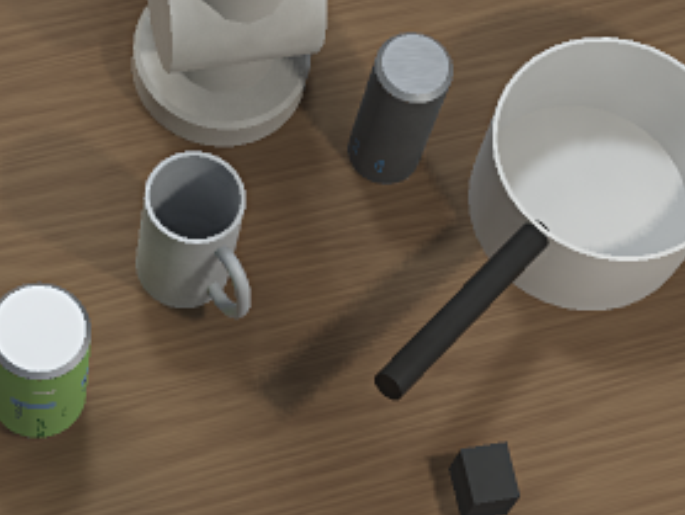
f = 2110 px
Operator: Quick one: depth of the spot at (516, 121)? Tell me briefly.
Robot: 1.56m from the camera.
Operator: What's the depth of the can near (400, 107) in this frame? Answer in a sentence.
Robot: It's 1.42m away.
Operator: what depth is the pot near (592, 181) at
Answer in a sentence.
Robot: Its depth is about 1.55m.
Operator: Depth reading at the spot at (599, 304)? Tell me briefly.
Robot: Close to 1.51m.
